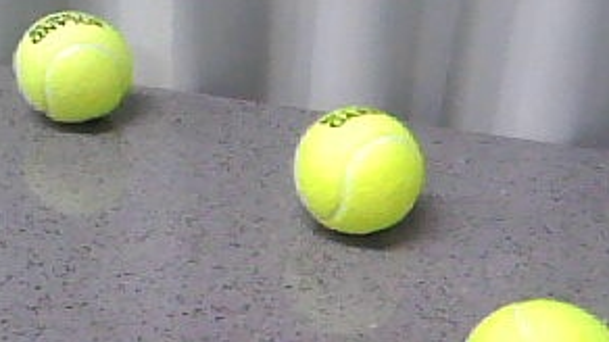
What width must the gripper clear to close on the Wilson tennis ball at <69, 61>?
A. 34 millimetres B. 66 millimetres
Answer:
B
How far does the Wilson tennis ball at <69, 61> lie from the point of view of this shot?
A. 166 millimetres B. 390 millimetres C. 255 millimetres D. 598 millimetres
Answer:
D
